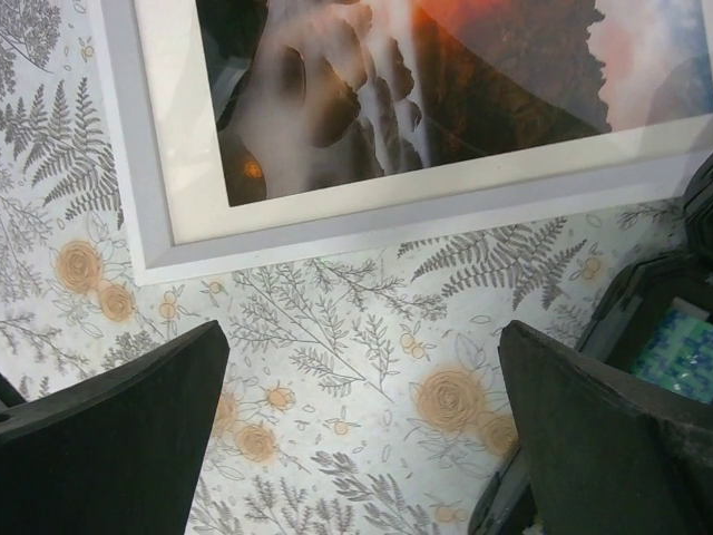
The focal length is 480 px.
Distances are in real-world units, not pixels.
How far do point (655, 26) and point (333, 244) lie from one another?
0.771 ft

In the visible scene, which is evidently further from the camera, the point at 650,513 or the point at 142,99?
the point at 142,99

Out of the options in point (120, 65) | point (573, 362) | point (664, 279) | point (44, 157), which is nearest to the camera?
point (573, 362)

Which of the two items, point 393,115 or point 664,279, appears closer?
point 664,279

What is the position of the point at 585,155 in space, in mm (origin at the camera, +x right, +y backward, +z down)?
(140, -292, -68)

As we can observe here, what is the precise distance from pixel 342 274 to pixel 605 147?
182 mm

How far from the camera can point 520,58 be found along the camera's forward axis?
29.7 cm

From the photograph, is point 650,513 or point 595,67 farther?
point 595,67

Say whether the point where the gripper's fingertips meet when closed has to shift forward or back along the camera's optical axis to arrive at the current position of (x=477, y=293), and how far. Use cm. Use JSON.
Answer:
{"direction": "forward", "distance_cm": 16.0}

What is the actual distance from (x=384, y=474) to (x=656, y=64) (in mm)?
310

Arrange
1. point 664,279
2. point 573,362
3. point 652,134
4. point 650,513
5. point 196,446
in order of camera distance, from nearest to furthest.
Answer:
1. point 650,513
2. point 573,362
3. point 196,446
4. point 664,279
5. point 652,134

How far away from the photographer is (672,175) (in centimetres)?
28.3

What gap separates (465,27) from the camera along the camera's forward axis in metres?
0.300

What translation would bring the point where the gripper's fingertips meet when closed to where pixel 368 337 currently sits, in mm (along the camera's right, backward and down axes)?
(6, -175, 27)

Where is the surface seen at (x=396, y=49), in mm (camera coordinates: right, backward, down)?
(26, -310, -140)

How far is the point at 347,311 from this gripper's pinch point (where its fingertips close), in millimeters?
178

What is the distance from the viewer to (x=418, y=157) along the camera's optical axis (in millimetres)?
312

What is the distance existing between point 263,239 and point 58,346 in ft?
0.636

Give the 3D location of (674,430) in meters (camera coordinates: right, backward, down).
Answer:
(0.044, -0.065, 0.023)

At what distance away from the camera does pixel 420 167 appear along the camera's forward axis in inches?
12.28

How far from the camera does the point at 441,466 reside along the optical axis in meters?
0.318

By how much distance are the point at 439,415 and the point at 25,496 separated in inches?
11.04

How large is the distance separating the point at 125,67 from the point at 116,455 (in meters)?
0.321

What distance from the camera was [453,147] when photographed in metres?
0.307

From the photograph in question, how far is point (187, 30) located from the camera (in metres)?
0.337

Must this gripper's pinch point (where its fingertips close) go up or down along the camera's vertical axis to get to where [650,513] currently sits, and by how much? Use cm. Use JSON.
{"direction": "down", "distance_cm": 1.7}

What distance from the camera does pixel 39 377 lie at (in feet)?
1.238
